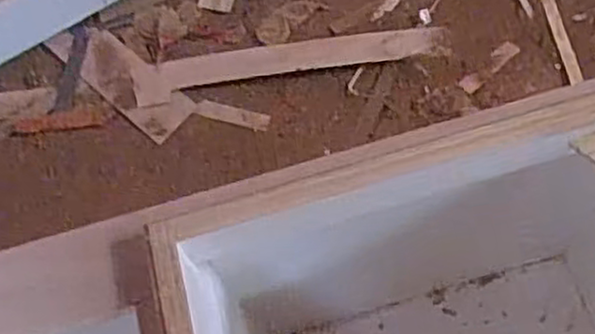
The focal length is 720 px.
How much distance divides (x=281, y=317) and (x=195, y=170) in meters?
0.25

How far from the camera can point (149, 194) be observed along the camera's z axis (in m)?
0.92

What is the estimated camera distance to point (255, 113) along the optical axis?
0.93 meters

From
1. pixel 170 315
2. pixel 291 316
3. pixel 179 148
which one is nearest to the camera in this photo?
pixel 170 315

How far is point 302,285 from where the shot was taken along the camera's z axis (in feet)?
2.53

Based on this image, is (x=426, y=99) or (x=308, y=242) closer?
(x=308, y=242)

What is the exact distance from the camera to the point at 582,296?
2.486ft

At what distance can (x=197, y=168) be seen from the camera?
919 millimetres

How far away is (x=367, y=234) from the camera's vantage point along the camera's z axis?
79.1cm

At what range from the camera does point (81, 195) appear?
932 mm

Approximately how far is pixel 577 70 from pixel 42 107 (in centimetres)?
69.6

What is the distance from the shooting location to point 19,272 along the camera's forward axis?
3.021 ft

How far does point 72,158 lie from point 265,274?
1.107 feet

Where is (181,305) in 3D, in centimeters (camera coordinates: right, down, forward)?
(-6.5, 7.7, 40.3)

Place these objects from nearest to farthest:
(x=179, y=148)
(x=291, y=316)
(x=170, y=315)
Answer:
1. (x=170, y=315)
2. (x=291, y=316)
3. (x=179, y=148)

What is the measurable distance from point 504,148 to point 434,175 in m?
0.09

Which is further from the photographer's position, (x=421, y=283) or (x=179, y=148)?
(x=179, y=148)

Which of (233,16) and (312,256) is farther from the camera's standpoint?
(233,16)

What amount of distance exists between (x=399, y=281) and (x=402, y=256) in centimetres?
2.8

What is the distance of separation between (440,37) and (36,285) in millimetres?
608

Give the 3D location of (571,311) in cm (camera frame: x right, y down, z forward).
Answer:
(28.7, 15.1, 75.5)

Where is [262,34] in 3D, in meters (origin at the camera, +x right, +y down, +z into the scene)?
(-0.046, -0.177, 0.967)

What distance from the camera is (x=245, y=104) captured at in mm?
935
